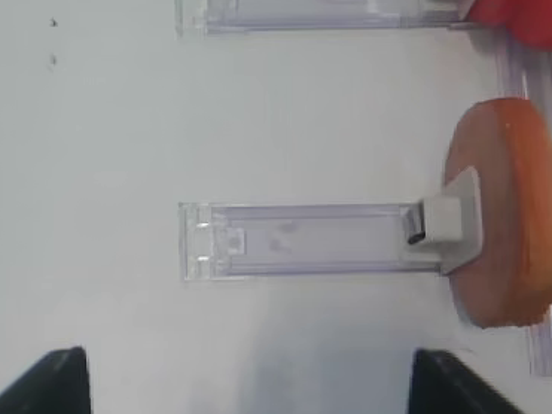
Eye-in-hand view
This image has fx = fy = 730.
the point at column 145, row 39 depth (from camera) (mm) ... 373
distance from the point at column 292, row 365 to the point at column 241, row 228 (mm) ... 69
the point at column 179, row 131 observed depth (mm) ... 364
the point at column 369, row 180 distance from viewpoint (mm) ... 365
